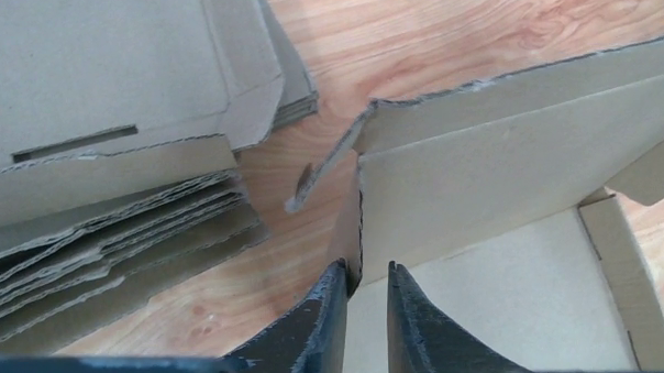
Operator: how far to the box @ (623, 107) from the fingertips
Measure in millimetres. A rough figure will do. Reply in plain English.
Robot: 108 millimetres.
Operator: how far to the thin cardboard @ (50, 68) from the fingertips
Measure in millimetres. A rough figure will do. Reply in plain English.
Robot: 163 millimetres.
